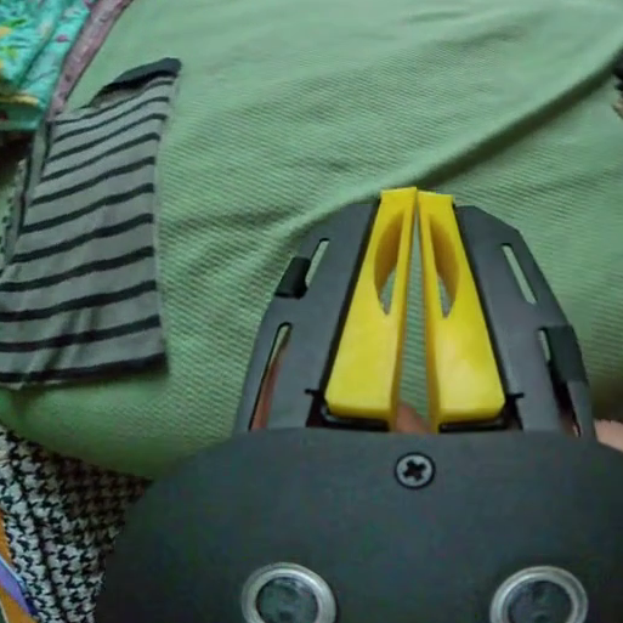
Q: Would point column 598, row 203 be farther from the viewpoint than the bed @ column 368, row 46?
A: Nope
Q: How far is the bed @ column 368, row 46 from point column 368, row 10? No need to be exact.
A: 13cm
Q: camera-to-point column 368, row 10 minus camera-to-point column 159, row 277? No need to be exact.
A: 6cm
Q: Based on this photo, what's the distance between point column 471, row 17 and point column 380, row 95? No need to be exact.
A: 29cm
Q: Find the depth of point column 147, row 173. No need to be exact.
A: 39cm
